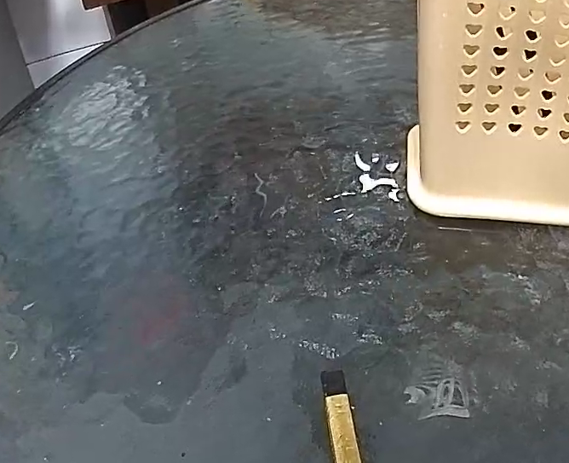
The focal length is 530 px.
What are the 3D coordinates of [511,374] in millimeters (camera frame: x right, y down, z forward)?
(67, 41, 140)

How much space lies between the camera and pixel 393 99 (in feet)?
0.865

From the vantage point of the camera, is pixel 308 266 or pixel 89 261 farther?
pixel 89 261

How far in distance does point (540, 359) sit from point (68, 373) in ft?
0.509

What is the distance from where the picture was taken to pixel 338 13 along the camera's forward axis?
0.375 m

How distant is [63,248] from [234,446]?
0.125 m

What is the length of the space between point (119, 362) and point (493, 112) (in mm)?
147

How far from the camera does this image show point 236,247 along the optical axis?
0.195 meters

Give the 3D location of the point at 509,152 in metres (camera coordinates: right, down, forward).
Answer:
(0.076, -0.030, 0.168)

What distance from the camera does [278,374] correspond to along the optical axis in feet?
0.498

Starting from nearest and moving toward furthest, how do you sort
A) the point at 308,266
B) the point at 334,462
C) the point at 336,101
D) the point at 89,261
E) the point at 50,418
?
the point at 334,462 < the point at 50,418 < the point at 308,266 < the point at 89,261 < the point at 336,101

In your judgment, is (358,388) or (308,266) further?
(308,266)

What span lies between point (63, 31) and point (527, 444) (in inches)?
33.86

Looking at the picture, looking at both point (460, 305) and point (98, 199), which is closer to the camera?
point (460, 305)

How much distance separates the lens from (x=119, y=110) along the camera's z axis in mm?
301

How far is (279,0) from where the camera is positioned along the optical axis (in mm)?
416

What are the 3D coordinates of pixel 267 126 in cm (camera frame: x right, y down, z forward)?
(-0.9, -5.2, 25.6)

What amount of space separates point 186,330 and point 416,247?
84 mm

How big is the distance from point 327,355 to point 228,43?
0.266m

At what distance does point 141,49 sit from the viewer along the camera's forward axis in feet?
1.231

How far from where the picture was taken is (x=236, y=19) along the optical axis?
0.391 metres

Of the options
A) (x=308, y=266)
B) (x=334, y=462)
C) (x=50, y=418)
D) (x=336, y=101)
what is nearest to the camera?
(x=334, y=462)

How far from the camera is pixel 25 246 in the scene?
22.1 cm
